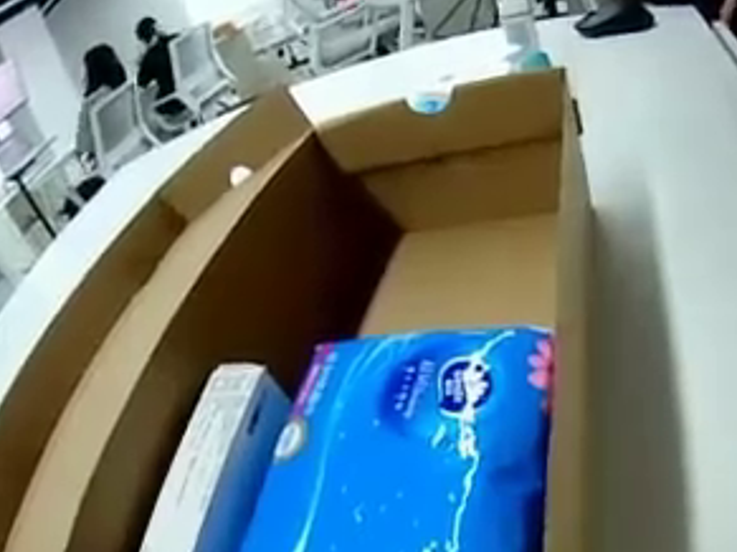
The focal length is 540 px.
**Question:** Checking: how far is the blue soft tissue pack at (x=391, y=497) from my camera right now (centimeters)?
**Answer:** 14.0

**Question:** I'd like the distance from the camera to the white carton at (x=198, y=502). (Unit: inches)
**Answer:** 6.5

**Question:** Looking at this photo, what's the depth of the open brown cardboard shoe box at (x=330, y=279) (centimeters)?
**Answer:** 31.2

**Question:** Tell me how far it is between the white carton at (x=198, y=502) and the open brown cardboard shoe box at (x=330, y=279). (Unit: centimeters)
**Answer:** 16.8

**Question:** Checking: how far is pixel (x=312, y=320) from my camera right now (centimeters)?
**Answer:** 29.1

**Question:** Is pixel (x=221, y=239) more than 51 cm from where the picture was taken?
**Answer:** no

